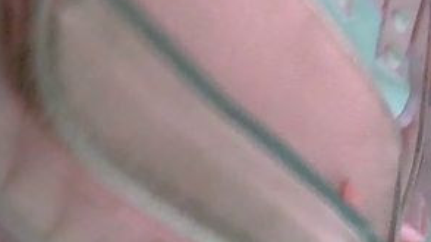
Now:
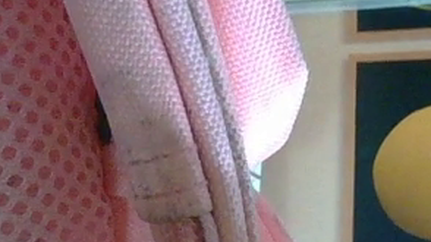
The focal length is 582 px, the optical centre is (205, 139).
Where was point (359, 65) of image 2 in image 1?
out of view
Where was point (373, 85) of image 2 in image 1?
out of view
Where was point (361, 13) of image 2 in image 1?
out of view
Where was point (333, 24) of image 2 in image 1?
out of view
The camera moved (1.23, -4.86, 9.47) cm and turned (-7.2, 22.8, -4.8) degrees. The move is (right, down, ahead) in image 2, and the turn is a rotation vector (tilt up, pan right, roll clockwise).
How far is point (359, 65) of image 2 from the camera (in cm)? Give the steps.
Match in image 1: out of view, so can't triangulate
Estimated depth ≈ 79.9 cm
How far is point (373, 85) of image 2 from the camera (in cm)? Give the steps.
Match in image 1: out of view, so can't triangulate
Estimated depth ≈ 78.8 cm
